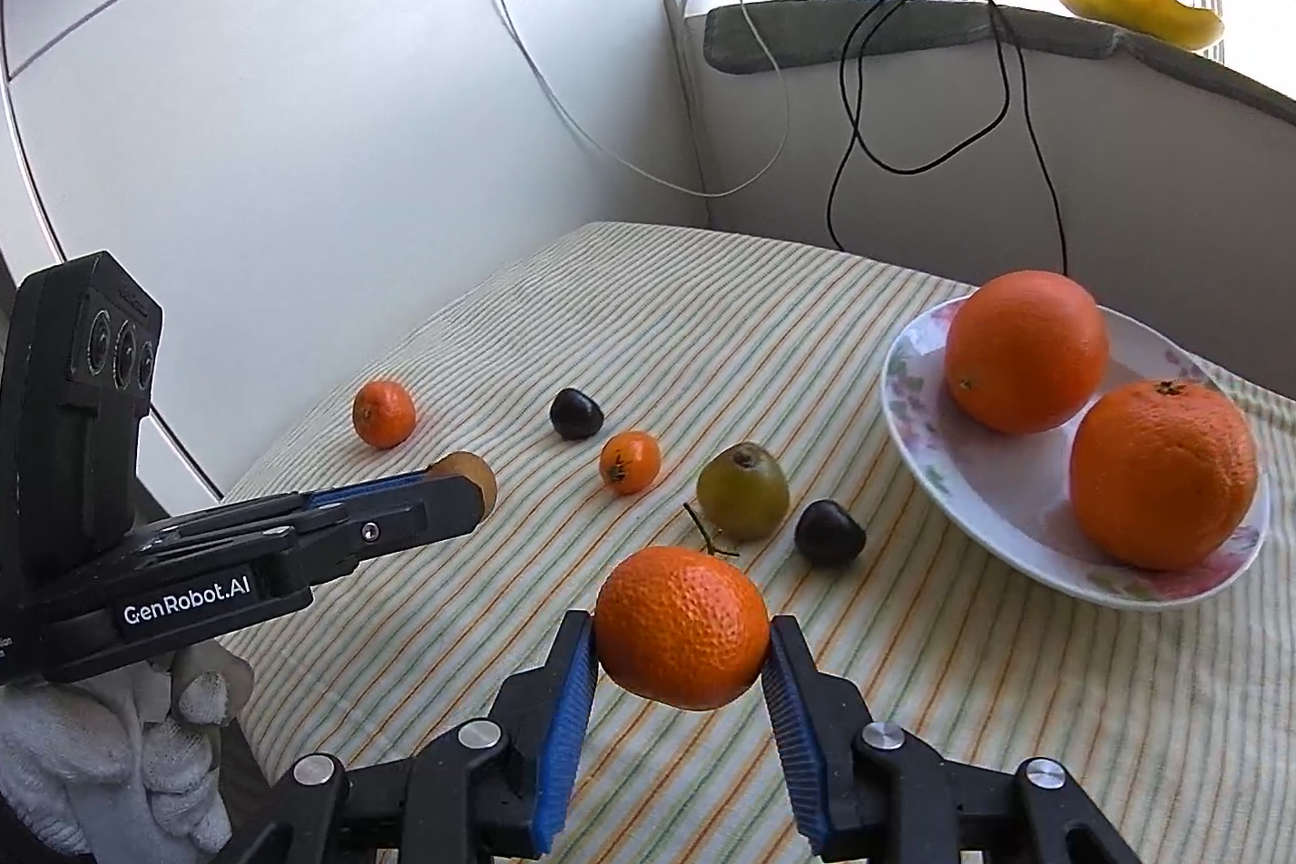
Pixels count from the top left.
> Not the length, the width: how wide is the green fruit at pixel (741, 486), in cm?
Looks like 3.2 centimeters.
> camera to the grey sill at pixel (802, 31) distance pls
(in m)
About 0.399 meters from the camera.
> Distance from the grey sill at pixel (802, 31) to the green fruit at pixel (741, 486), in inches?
~19.8 inches
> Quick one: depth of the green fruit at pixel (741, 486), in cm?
The depth is 19.1 centimeters.
